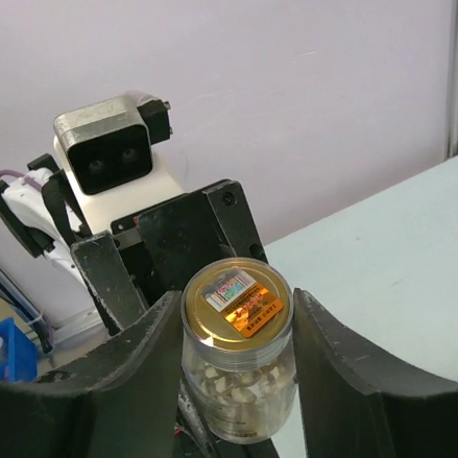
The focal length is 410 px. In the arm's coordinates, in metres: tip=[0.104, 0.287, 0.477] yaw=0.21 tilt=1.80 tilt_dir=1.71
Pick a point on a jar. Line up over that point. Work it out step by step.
Jar: at (238, 302)
Where the gripper would land: (238, 298)
Offset right in the image ≈ 0.001 m
Offset up in the image ≈ -0.004 m
Image right, in the arm's axes = (cos(yaw), sin(yaw)) = (cos(0.21), sin(0.21)) = (0.978, 0.208)
Image up, in the arm's axes = (-sin(yaw), cos(yaw)) = (-0.208, 0.978)
Move = offset right · image right + offset up · image up = 0.001 · (0.978, 0.208) + (-0.004) · (-0.208, 0.978) = (0.002, -0.004) m
Goal = tip + move = (0.104, 0.287) + (0.002, -0.004) = (0.106, 0.283) m
Distance to move = √(0.002² + (-0.004)²) = 0.004 m
Lined up already (within 0.02 m)? 0.004 < 0.02, so yes
